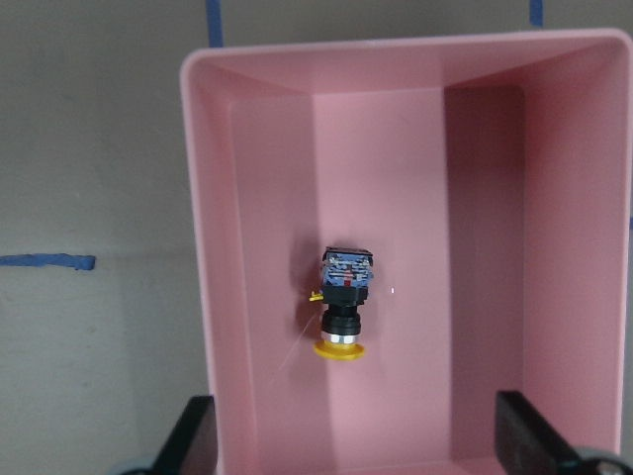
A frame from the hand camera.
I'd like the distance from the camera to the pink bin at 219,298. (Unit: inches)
Around 10.7 in.
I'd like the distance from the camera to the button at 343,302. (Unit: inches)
Around 12.7 in.
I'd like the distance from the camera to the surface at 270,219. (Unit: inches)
Around 13.5 in.
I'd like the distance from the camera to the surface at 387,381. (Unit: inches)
Around 14.3 in.
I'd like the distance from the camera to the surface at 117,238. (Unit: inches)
Around 13.6 in.
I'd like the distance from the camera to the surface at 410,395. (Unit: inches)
Around 14.4 in.
